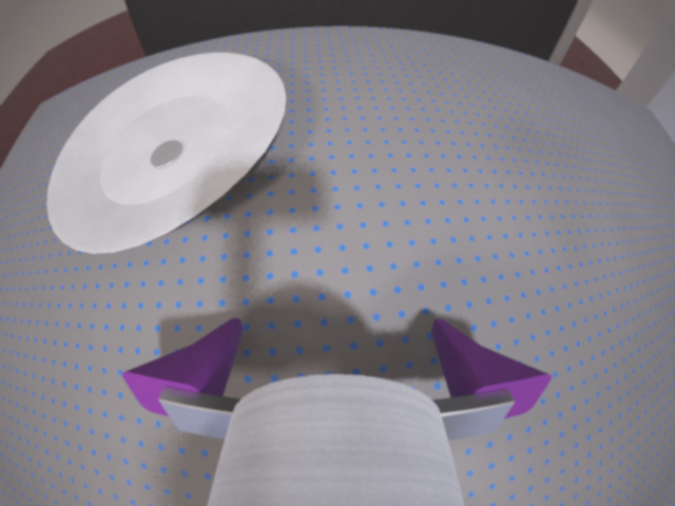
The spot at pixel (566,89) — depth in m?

0.227 m

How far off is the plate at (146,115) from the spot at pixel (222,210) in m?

0.120 m

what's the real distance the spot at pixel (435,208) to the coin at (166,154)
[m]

0.159 m

